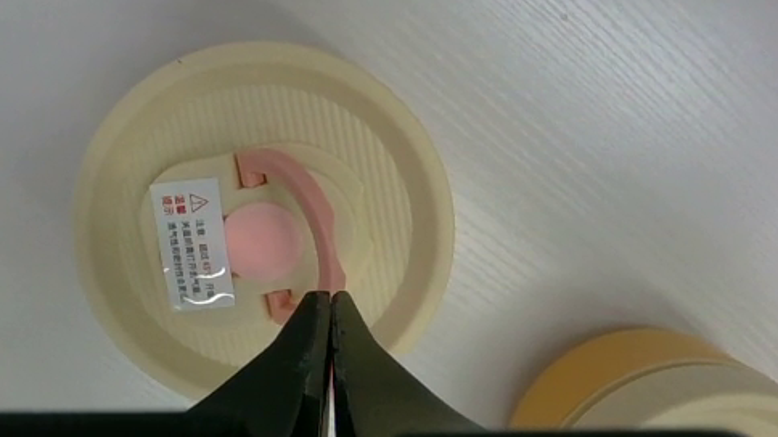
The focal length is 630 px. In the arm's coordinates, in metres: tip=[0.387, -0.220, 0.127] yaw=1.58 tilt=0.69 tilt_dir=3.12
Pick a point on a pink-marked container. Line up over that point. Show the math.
Pink-marked container: pixel (267, 225)
Where the gripper would land: (325, 263)
Gap right in the image ≈ -0.018 m
Gap up in the image ≈ 0.011 m
Image right, in the arm's axes = (cos(yaw), sin(yaw)) = (cos(1.58), sin(1.58)) = (-0.009, 1.000)
Image up, in the arm's axes = (-sin(yaw), cos(yaw)) = (-1.000, -0.009)
Move = gap right * image right + gap up * image up = -0.018 * (-0.009, 1.000) + 0.011 * (-1.000, -0.009) = (-0.011, -0.018) m
New position = tip + move = (0.387, -0.220) + (-0.011, -0.018) = (0.376, -0.238) m
Distance to move = sqrt((-0.011)^2 + (-0.018)^2) = 0.021 m
Lined up before moving (within 0.02 m)? 0.021 >= 0.02, so no
